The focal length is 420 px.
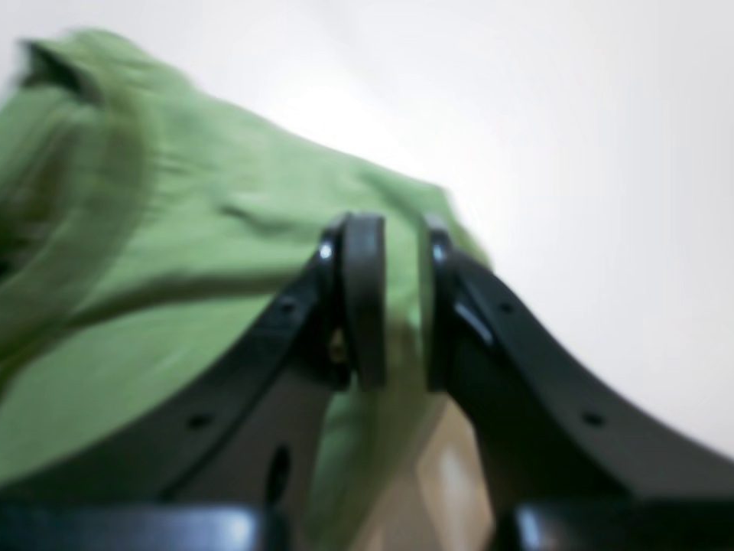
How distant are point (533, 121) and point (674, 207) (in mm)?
75

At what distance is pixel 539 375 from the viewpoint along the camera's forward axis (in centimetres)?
6.3

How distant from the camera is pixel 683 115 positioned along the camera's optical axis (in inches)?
7.55

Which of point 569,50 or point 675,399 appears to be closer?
point 675,399

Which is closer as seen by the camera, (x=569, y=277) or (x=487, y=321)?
(x=487, y=321)

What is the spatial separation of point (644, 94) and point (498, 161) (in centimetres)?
8.7

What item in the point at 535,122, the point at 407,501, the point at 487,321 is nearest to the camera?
the point at 487,321

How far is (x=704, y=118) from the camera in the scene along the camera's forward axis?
0.190 meters

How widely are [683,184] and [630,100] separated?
52mm

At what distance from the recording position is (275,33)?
0.242 metres

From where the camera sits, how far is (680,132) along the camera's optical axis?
0.617 feet

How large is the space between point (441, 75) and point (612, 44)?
0.311 feet

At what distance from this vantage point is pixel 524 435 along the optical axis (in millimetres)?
64

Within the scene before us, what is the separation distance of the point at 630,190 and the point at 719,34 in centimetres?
12.3

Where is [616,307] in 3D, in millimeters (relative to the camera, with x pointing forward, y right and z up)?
(158, 99, -13)

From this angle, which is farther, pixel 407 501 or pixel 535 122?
pixel 535 122

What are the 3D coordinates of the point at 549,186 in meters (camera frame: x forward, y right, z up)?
(0.183, 0.083, 0.040)

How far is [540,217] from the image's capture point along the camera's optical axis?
0.177 meters

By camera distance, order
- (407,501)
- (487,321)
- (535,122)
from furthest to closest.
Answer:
(535,122) → (407,501) → (487,321)

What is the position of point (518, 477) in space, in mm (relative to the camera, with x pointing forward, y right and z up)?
(68, 25, -34)

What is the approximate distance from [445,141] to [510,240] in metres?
0.060

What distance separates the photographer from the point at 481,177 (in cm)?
18.9

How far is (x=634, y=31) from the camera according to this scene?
217 mm
